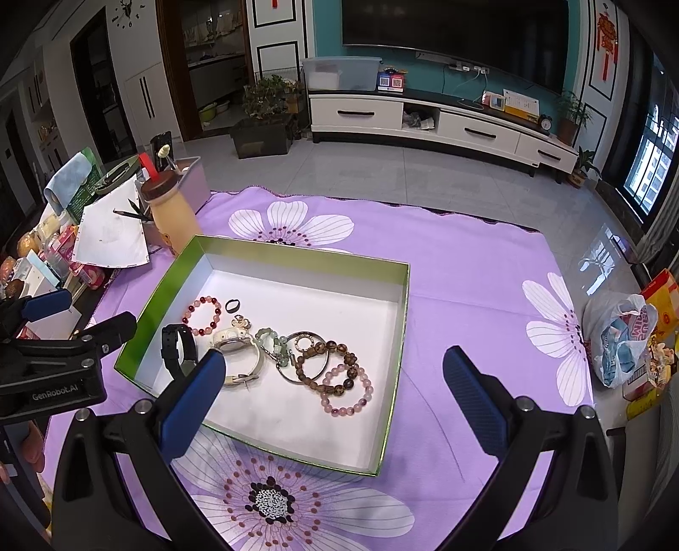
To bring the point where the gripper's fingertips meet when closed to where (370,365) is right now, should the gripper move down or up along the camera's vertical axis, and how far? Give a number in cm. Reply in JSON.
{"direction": "down", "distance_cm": 6.1}

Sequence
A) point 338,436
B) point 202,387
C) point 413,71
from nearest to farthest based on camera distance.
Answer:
point 202,387
point 338,436
point 413,71

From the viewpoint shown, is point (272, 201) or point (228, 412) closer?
point (228, 412)

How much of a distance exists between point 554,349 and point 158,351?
52.9 centimetres

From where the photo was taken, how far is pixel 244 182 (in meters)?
1.420

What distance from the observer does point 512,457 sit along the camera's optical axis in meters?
0.044

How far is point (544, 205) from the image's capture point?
1.277 metres

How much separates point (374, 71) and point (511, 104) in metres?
1.069

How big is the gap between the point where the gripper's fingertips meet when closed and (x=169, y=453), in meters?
0.094

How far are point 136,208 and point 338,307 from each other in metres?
0.373

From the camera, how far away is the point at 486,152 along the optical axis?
1469 mm

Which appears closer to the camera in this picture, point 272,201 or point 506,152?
point 272,201

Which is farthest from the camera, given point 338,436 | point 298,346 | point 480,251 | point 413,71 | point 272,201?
point 413,71

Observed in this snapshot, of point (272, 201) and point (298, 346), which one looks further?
point (272, 201)

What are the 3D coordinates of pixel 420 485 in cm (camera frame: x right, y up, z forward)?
(8.3, -20.6, 18.5)

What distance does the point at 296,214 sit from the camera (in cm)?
44.5

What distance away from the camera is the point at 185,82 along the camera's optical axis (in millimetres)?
1710

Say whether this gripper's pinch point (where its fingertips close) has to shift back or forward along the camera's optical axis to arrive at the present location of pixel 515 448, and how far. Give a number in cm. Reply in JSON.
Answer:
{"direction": "back", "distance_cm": 8.3}

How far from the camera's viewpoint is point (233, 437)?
16.2 centimetres

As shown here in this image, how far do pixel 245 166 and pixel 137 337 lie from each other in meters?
1.584

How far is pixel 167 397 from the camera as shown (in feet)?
0.226

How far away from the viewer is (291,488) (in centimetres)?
18.9

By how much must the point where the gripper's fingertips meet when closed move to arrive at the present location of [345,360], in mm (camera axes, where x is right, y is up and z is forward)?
(9, -53, 138)

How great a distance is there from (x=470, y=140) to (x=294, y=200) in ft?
5.126

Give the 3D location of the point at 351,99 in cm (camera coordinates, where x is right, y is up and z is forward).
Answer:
(10.0, 111.3, 137.9)

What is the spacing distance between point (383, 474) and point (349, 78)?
1.816 meters

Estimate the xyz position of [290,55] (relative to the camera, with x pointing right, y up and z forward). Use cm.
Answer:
(-32.9, 161.7, 138.8)
